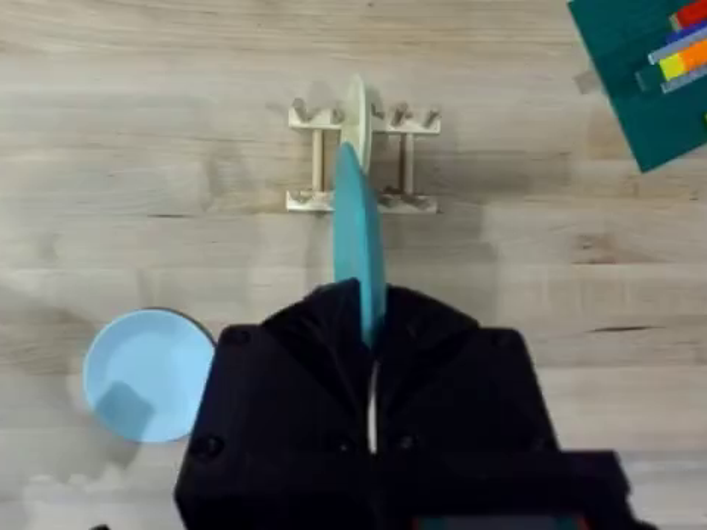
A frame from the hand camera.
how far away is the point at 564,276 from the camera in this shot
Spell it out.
forty-seven centimetres
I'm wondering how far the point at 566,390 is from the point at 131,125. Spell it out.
forty-four centimetres
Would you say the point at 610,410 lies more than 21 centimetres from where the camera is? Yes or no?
yes
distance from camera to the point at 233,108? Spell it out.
forty-six centimetres
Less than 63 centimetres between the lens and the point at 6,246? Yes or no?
yes
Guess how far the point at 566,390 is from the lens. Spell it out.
forty-seven centimetres
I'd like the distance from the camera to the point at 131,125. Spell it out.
forty-six centimetres
